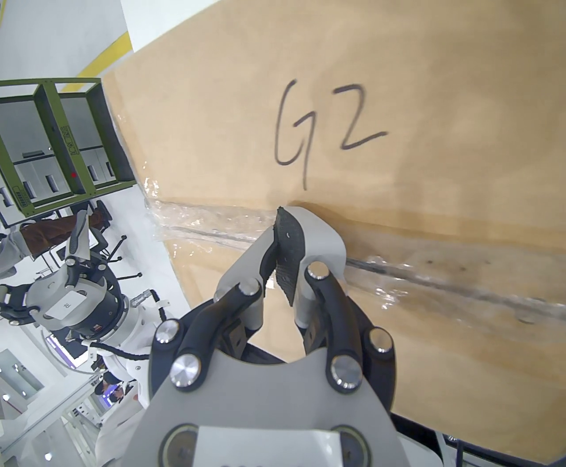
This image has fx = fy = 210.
point column 398, row 125-point column 63, row 193 closer to camera: Point column 398, row 125
point column 185, row 28 depth estimate: 25.8 cm
true distance point column 66, row 155 to point column 242, row 22: 136.5 cm
nearer of point column 242, row 22 and point column 66, row 155: Point column 242, row 22
point column 141, row 32 z-depth: 29.3 cm
